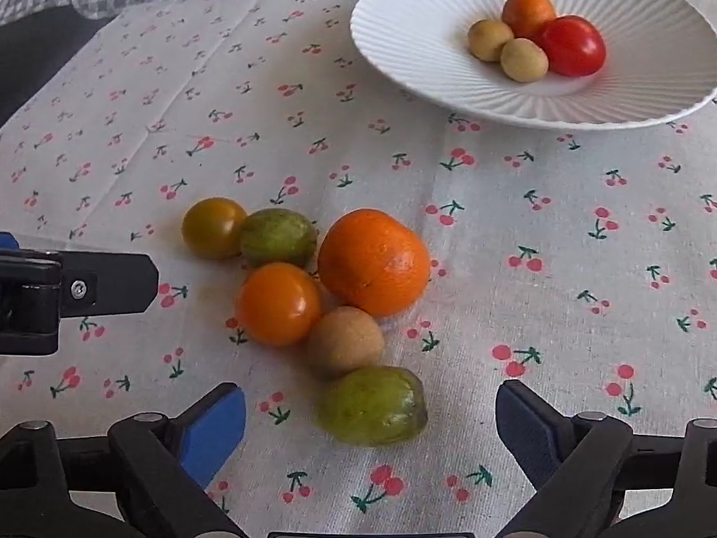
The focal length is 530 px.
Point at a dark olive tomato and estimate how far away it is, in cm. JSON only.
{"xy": [213, 227], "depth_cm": 23.1}
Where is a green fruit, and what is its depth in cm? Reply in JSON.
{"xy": [373, 406], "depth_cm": 16.5}
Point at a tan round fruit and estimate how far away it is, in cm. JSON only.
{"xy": [346, 341], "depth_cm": 18.1}
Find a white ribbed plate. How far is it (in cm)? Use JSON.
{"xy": [655, 9], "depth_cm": 27.2}
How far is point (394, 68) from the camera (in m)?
0.245
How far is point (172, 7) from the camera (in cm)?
45.2
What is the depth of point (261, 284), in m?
0.195
